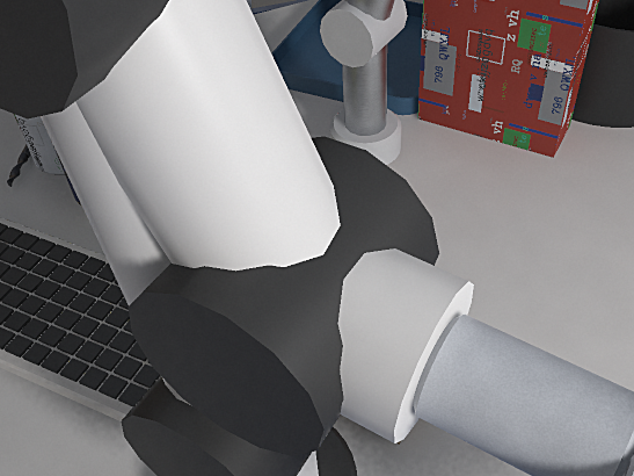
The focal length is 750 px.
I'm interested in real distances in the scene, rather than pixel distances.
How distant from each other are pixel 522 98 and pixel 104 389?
47.2 centimetres

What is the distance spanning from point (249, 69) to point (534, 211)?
514 millimetres

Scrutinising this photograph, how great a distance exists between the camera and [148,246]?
296 millimetres

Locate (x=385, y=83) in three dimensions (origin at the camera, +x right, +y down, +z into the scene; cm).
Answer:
(6.6, -14.9, 72.2)

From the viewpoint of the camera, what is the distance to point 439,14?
2.368ft

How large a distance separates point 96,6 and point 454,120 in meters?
0.63

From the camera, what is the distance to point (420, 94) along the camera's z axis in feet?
2.62

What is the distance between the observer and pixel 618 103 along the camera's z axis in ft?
2.53

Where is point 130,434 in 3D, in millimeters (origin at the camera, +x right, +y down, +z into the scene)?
(-102, 107, 412)

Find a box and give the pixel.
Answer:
(508, 19)

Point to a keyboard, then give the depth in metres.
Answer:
(29, 311), 0.642 metres

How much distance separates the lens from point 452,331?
28.7cm

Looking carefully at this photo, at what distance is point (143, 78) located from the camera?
9.34 inches

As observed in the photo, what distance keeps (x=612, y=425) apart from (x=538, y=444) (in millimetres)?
27

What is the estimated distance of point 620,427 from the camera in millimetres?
259

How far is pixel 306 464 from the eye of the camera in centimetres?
44.8
